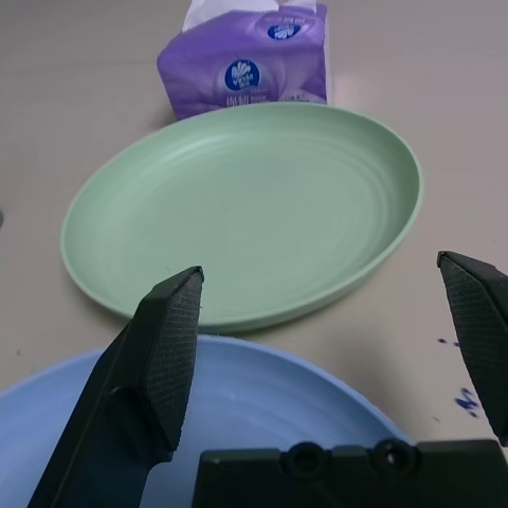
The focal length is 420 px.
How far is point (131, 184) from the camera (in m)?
0.255
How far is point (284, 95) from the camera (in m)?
0.290
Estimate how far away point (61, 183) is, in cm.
27.2
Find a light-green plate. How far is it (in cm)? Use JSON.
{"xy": [243, 206], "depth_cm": 23.4}
